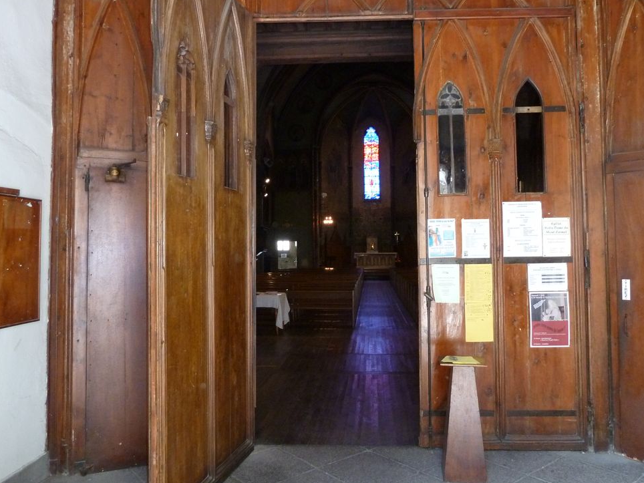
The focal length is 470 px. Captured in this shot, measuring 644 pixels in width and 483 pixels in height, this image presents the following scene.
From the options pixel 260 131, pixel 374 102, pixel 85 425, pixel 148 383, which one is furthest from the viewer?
pixel 374 102

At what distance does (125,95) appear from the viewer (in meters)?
3.67

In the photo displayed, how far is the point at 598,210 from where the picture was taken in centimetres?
377

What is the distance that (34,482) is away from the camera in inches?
127

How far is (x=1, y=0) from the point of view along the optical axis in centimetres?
304

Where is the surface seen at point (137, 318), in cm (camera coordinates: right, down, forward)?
(-143, 60, 367)

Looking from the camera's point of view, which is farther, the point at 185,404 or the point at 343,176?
the point at 343,176

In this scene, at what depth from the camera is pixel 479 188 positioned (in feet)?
12.6

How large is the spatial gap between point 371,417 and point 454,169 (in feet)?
8.02

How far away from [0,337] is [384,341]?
6.15 m

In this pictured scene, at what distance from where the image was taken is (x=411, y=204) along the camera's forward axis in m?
25.9

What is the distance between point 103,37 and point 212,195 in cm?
156

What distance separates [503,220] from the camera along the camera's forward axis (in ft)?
12.6

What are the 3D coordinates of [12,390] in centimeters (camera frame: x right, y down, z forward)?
(-202, 97, 311)

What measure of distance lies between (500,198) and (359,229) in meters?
23.0

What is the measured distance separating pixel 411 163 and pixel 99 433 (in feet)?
77.7

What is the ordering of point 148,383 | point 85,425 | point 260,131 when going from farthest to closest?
point 260,131
point 85,425
point 148,383

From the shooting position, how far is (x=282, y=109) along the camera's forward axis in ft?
73.0

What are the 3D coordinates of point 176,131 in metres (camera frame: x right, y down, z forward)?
(-0.88, -0.66, 2.86)

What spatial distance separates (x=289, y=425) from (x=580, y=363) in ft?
8.32

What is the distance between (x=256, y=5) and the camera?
13.2 ft

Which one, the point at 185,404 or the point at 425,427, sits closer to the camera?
the point at 185,404
